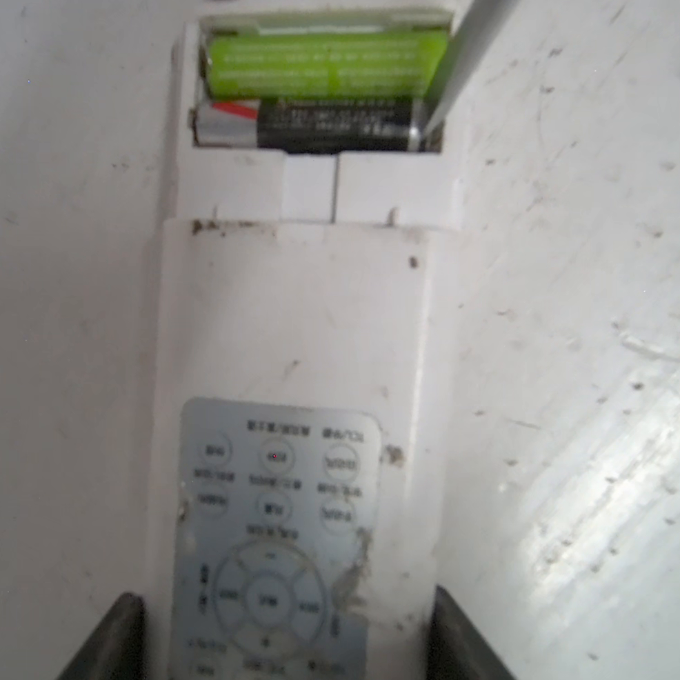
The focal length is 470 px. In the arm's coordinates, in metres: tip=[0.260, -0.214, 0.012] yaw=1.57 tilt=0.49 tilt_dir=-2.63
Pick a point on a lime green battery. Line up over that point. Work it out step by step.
Lime green battery: at (381, 65)
Where the gripper would land: (275, 615)
Gap right in the image ≈ 0.020 m
Gap up in the image ≈ 0.096 m
Image right, in the arm's axes = (cos(yaw), sin(yaw)) = (cos(1.57), sin(1.57)) = (0.001, 1.000)
Image up, in the arm's axes = (-sin(yaw), cos(yaw)) = (-1.000, 0.001)
Move = gap right · image right + gap up · image up = 0.020 · (0.001, 1.000) + 0.096 · (-1.000, 0.001) = (-0.096, 0.020) m
Target = tip + move = (0.260, -0.214) + (-0.096, 0.020) = (0.164, -0.194) m
Distance to move = √((-0.096)² + 0.020²) = 0.098 m
Already lined up (within 0.02 m)? 0.098 ≥ 0.02, so no
